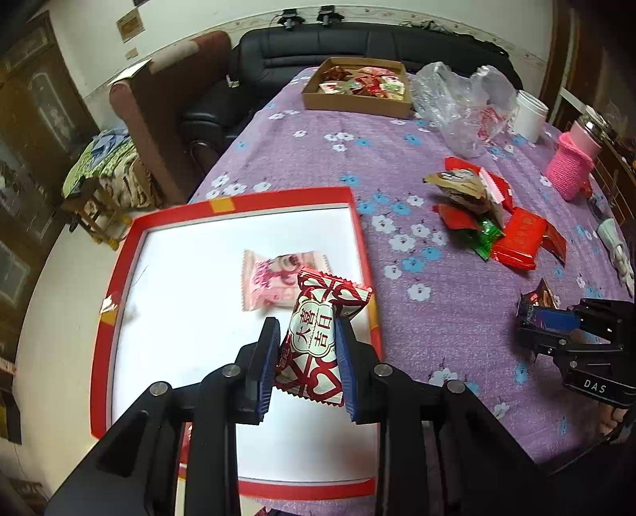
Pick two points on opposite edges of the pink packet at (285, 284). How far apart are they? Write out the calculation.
Actual size ≈ 4.2 cm
Opposite edges: (285, 306), (286, 254)
Size in pixels = √((286 − 285)² + (306 − 254)²) = 52 px
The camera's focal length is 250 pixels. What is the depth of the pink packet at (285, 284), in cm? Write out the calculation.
Depth = focal length × actual size ÷ size in pixels = 250 × 4.2 ÷ 52 = 20.2 cm
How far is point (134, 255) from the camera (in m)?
0.241
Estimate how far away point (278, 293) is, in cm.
18.5
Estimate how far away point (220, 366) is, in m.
0.181
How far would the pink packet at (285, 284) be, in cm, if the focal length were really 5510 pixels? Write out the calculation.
Depth = focal length × actual size ÷ size in pixels = 5510 × 4.2 ÷ 52 = 445.0 cm
